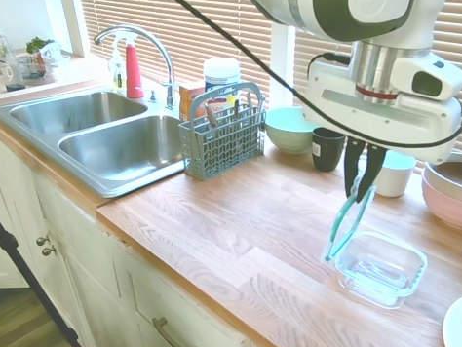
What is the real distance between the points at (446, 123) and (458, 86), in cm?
4.0
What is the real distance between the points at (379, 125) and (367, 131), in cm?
1.7
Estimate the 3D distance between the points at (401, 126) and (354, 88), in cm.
7.3
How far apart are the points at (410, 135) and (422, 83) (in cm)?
6.7
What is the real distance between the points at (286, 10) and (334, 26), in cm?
7.1
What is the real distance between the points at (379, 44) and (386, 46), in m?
0.008
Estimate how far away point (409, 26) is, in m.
0.396
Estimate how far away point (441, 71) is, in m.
0.404
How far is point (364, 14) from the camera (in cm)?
35.0
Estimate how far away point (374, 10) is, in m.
0.352
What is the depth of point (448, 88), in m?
0.396
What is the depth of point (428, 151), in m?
0.448
